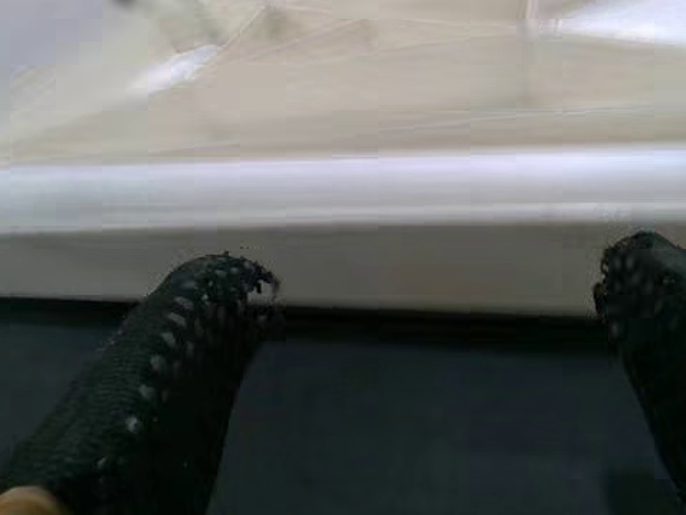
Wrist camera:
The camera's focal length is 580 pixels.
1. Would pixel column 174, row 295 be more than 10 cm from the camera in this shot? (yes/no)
No.
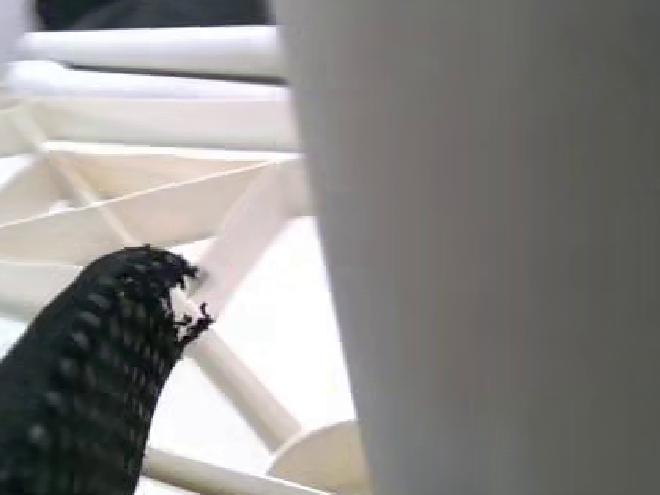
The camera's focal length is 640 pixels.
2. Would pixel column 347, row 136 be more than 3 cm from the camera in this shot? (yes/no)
Yes.
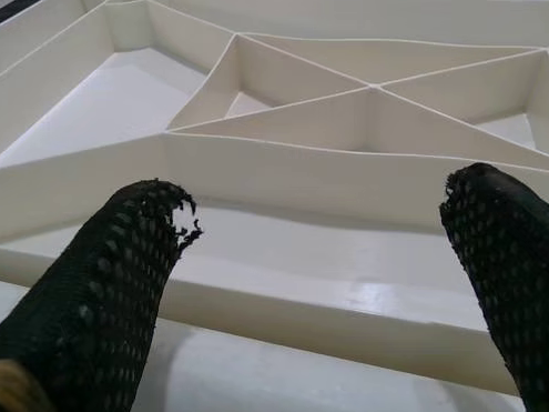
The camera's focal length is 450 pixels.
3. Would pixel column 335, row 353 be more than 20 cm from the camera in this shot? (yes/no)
No.
